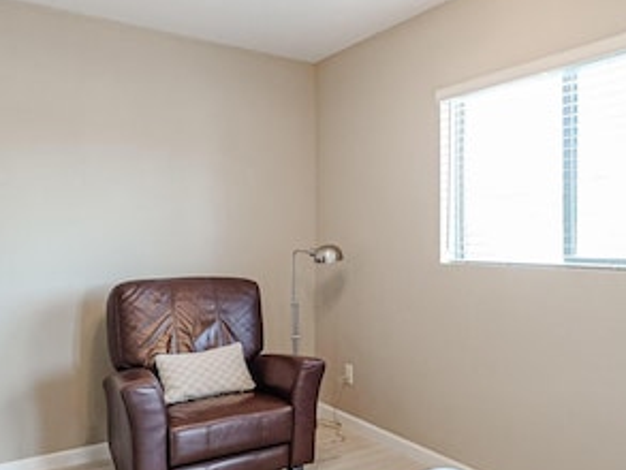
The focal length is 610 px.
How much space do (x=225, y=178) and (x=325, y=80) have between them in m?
0.96

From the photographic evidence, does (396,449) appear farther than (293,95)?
No

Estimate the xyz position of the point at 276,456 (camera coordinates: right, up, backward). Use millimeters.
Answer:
(-142, -1040, -2980)

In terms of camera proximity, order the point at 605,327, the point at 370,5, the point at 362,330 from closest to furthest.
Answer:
the point at 605,327 < the point at 370,5 < the point at 362,330

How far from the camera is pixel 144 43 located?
3.87 metres

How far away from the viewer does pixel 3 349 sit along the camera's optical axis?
3.57m

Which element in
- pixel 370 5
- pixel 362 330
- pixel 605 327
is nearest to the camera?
pixel 605 327

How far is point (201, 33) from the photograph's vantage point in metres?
3.90

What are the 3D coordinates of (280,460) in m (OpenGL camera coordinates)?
(-0.12, -1.07, -2.99)

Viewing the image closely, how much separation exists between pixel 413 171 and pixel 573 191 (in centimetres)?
109

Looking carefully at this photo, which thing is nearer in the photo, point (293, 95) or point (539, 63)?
point (539, 63)

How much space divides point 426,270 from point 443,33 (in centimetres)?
127

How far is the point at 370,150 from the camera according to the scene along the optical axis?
12.5ft

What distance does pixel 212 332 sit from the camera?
11.7 feet

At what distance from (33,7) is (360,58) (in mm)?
1768

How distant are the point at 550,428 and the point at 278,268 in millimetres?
2249

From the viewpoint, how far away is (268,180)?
167 inches

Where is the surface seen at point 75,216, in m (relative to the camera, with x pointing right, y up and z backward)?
(-1.24, 0.10, -3.72)

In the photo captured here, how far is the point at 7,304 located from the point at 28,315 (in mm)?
111

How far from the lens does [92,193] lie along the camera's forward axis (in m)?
3.75

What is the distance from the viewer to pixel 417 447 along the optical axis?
3.34 m

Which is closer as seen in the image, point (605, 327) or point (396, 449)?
point (605, 327)

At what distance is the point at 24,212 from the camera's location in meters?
3.61
